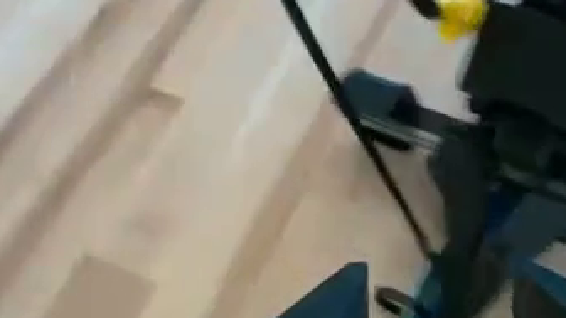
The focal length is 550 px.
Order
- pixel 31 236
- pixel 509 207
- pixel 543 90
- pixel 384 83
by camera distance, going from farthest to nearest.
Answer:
pixel 31 236, pixel 384 83, pixel 509 207, pixel 543 90

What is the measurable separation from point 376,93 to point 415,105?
0.065 ft

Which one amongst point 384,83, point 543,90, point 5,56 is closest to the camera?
point 543,90

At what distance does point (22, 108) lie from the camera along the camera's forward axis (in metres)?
0.359

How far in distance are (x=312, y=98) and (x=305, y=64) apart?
0.026 metres

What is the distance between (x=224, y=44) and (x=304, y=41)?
2.06 inches

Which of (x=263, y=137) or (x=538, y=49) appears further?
(x=263, y=137)

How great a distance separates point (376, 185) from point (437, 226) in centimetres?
4.0

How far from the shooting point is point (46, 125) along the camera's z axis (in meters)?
0.351

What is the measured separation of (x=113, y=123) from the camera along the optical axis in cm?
34.5

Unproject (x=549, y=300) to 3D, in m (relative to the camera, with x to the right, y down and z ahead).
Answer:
(0.042, 0.022, 0.079)

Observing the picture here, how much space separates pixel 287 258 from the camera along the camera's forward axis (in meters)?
0.284

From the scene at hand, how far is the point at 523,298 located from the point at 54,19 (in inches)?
14.76

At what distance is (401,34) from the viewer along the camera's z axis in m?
0.349

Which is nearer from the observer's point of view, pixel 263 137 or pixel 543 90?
pixel 543 90

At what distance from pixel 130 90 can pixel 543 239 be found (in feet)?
0.838

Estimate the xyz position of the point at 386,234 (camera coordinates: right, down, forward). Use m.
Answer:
(0.055, 0.040, 0.281)

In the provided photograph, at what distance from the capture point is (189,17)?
14.98 inches

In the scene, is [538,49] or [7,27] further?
[7,27]

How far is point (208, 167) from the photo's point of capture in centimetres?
32.0

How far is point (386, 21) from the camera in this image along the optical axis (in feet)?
1.169

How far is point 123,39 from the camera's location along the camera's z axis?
0.378 meters

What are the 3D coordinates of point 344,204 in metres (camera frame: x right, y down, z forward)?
(0.034, 0.025, 0.295)
